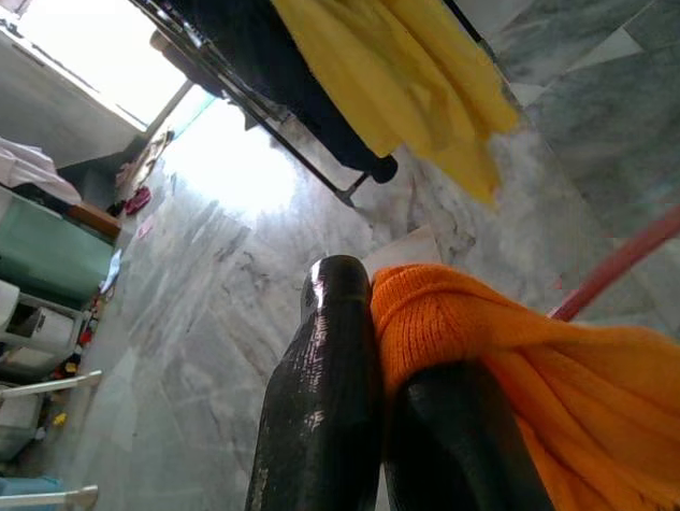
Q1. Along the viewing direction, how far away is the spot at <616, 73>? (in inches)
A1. approx. 36 in

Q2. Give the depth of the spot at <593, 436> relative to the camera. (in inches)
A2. approx. 4 in

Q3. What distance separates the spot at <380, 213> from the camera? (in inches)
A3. approx. 46 in

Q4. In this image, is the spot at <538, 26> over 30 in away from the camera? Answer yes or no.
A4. yes

